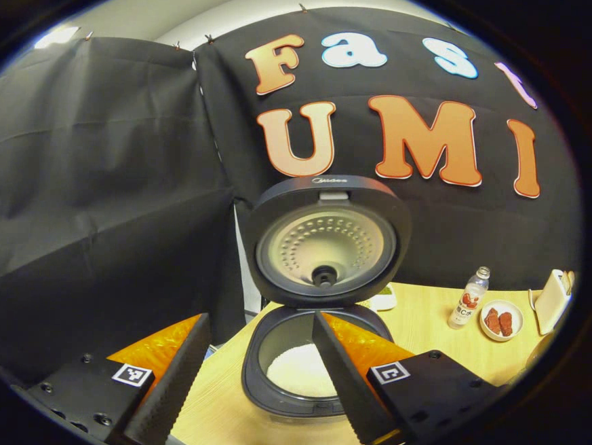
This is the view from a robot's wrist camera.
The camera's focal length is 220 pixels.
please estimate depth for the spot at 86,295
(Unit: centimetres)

Looks like 37.1 centimetres.

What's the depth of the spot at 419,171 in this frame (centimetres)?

Close to 59.7 centimetres.

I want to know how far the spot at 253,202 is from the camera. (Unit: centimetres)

Around 104.2 centimetres.

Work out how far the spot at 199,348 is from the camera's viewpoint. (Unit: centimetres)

Depth: 10.3 centimetres.

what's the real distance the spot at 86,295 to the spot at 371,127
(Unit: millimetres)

That's roughly 1080 millimetres.

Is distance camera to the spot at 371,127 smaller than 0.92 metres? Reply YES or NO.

YES

